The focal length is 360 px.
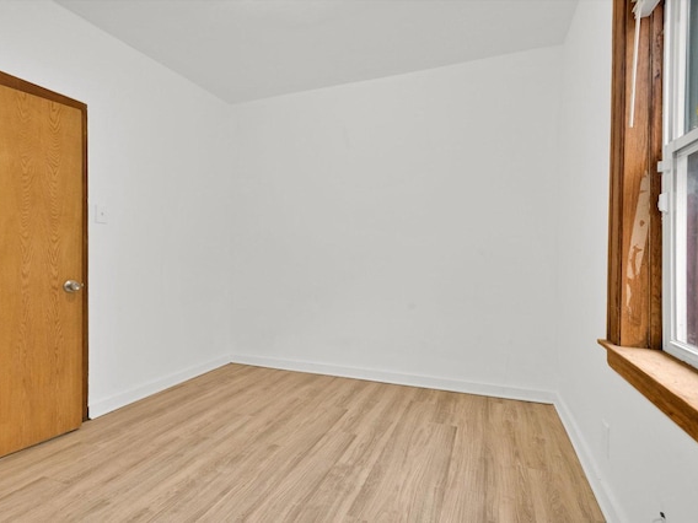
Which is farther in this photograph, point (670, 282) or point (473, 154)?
point (473, 154)

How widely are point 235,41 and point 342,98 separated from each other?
3.29 ft

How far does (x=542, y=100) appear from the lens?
2705 millimetres

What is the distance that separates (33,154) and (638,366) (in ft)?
10.2

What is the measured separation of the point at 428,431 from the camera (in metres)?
2.28

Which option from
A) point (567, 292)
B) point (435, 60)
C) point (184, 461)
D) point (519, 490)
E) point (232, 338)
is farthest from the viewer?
point (232, 338)

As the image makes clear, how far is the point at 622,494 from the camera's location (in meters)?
1.34

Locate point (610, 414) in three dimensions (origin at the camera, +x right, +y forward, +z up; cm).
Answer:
(112, 150, -66)

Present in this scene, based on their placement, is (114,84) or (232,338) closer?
(114,84)

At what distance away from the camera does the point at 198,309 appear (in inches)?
137

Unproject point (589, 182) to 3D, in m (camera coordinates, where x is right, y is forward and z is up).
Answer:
(1.31, 1.91, 0.43)

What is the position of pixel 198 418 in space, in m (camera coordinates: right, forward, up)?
(-1.02, 2.51, -1.07)

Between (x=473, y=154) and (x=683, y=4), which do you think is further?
(x=473, y=154)

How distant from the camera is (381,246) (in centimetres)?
321

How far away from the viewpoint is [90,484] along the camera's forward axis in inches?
71.0

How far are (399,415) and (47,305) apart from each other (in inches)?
92.0

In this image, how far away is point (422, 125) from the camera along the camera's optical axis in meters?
3.06

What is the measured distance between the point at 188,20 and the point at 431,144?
1.97 metres

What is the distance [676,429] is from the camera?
3.15ft

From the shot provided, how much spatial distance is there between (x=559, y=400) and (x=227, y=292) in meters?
3.14

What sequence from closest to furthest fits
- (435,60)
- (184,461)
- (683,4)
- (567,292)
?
1. (683,4)
2. (184,461)
3. (567,292)
4. (435,60)

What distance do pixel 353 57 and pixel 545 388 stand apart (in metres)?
3.01

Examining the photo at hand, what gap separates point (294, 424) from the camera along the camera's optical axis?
2.40 metres
